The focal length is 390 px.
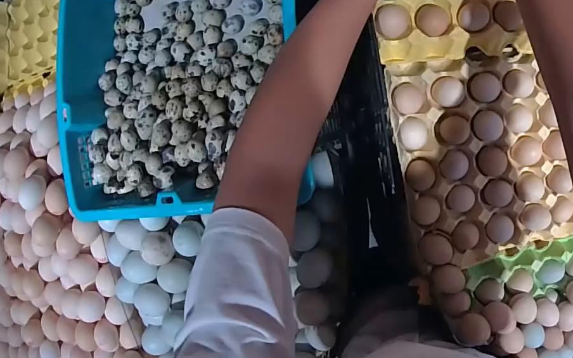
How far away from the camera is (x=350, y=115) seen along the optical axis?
55.8 cm

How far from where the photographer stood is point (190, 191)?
46.2 centimetres

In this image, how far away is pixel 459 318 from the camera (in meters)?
0.454

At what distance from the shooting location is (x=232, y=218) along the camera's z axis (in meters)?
0.275

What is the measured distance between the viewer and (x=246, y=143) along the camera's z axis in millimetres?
299

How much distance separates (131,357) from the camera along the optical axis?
554 mm

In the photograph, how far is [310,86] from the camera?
30.8cm
